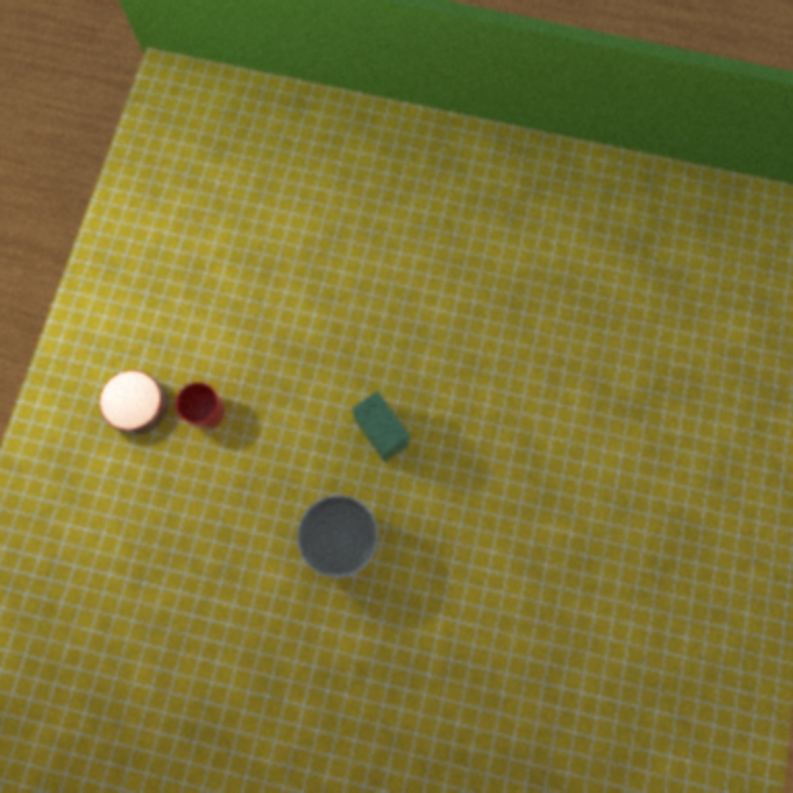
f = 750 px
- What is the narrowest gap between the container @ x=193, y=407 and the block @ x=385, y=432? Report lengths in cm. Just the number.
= 18
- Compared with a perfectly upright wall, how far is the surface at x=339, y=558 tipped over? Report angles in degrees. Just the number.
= 90
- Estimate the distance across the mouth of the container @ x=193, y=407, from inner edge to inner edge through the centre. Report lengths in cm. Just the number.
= 5
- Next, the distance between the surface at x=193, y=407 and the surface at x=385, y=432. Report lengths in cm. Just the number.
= 28
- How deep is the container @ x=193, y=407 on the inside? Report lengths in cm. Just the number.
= 5
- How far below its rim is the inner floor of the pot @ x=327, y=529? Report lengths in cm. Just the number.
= 6
